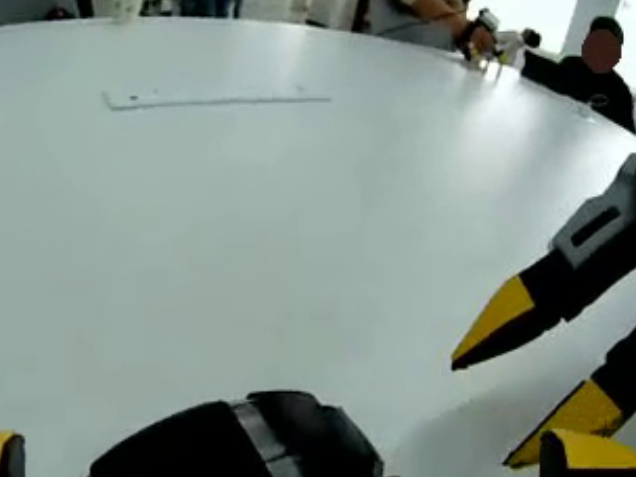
between the surface at (1,354) and the surface at (323,178) which is further from camera
Tell me briefly. Looks like the surface at (323,178).
At what distance from the camera does the surface at (57,344) appear? Tell me briefly. About 18.4 cm from the camera.
Guess how far the surface at (99,164) is from the lens. Tell me briefly. 32.2 cm, roughly.
What depth does the camera see the surface at (168,147) at? Tell me briefly. 37.1 cm, roughly.
What's the as-the-crow-flies distance from the surface at (168,147) to the surface at (461,208)? Answer in a sentence. I'd say 27.6 cm.
How much distance separates the camera from the surface at (436,206)? Tell me briefly. About 39.7 cm from the camera.
